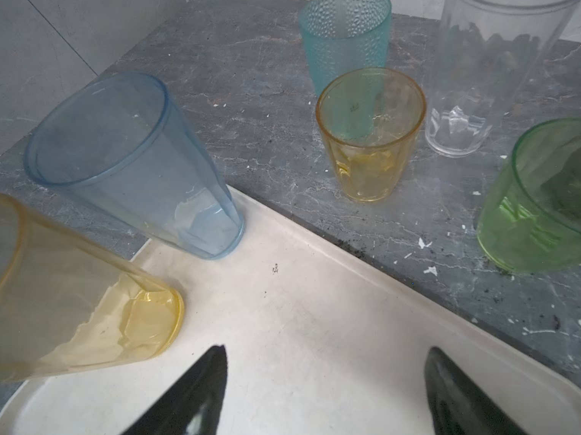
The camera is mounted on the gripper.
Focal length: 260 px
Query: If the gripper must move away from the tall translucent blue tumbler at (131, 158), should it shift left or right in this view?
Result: Right.
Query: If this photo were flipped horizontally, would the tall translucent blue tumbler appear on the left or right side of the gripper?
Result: Right.
